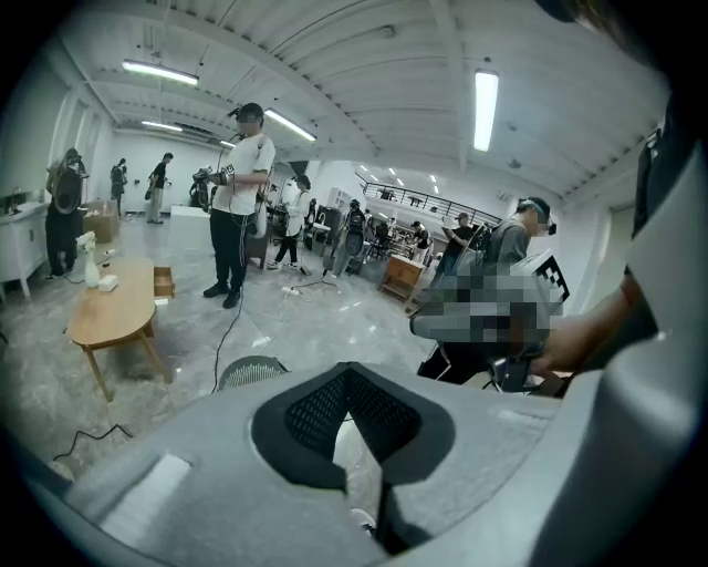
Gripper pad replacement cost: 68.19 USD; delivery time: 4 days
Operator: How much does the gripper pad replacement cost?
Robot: The gripper pad replacement costs 68.19 USD.
Operator: Which has the larger distance to the camera, the surface at 387,301 or the point @ 251,371?
Robot: The surface at 387,301.
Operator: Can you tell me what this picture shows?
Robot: It is a fisheye view of a large, bright room with a shiny grey floor, where several people stand around among wooden furniture and equipment, with part of a grey gripper in the foreground.
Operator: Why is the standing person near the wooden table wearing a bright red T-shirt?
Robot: The T-shirt is white, not red.
Operator: Estimate depth: the surface at 326,212. [feet]
Robot: 13 ft.
